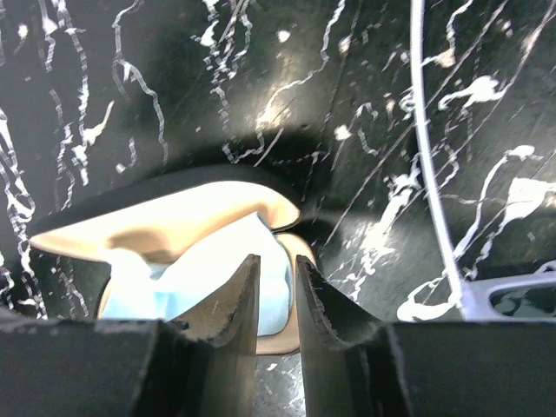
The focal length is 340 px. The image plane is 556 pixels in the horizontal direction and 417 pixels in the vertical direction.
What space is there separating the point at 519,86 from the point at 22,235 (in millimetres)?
337

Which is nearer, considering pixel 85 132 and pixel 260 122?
pixel 260 122

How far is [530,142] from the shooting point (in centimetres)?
13.1

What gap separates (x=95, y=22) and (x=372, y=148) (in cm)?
15.4

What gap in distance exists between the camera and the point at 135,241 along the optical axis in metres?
0.186

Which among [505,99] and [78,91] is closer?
[505,99]

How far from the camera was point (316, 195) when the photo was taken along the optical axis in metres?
0.171

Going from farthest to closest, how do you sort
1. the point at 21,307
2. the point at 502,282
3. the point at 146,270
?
the point at 21,307 → the point at 146,270 → the point at 502,282

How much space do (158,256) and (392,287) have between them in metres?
0.130

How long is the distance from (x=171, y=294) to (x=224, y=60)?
0.401 ft

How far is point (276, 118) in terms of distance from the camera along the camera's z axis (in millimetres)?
161

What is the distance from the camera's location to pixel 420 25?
0.419 ft

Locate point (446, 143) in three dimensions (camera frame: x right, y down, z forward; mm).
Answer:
(69, -29, 142)

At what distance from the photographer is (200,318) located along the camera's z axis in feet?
0.256

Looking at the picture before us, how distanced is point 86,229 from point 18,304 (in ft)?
0.733

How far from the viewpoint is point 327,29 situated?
139 millimetres

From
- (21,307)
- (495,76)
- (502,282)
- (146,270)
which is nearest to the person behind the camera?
(495,76)

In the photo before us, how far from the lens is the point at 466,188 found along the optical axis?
14.6 centimetres

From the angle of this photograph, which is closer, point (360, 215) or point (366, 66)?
point (366, 66)

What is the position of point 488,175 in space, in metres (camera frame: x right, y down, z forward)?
(0.086, -0.016, 0.141)

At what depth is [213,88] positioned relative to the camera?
16.6 cm

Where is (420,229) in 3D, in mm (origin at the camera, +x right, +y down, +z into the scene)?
(66, 8, 160)

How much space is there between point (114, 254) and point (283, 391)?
0.149 m
